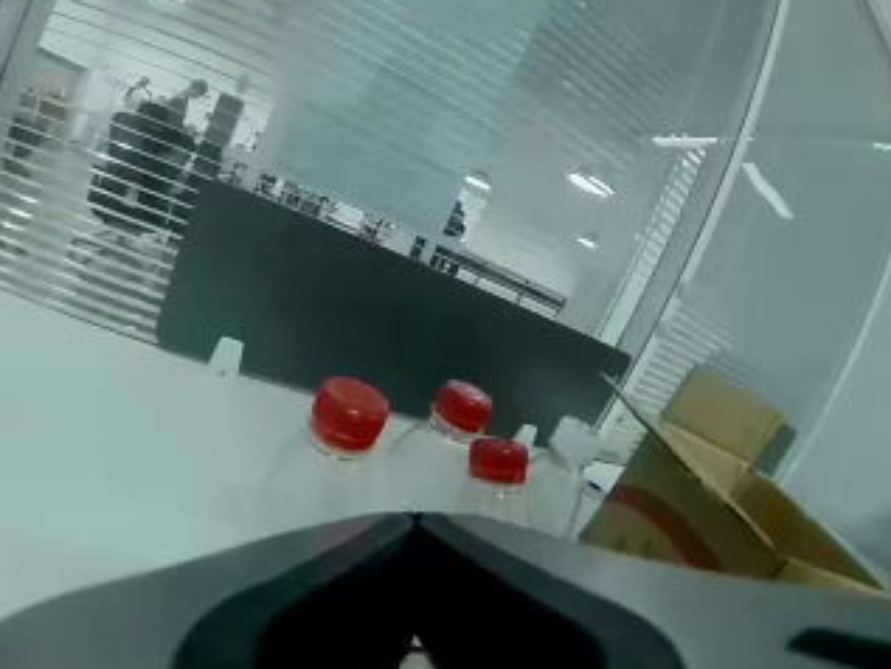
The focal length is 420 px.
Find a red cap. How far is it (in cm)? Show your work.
Position in the image: (349, 420)
Endpoints: (316, 400), (382, 432)
Apparent size = sqrt((382 - 316)**2 + (432 - 400)**2) = 73 px
True size ~ 3.0 cm
Distance from the camera = focal length * true size / apparent size = 420 * 3.0 / 73 = 17.3 cm
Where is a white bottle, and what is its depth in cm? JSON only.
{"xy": [498, 459], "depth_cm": 22.2}
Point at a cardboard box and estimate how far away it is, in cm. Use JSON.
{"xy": [692, 501], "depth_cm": 35.4}
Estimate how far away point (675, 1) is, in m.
0.650
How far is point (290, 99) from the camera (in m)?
0.570
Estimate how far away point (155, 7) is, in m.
0.468
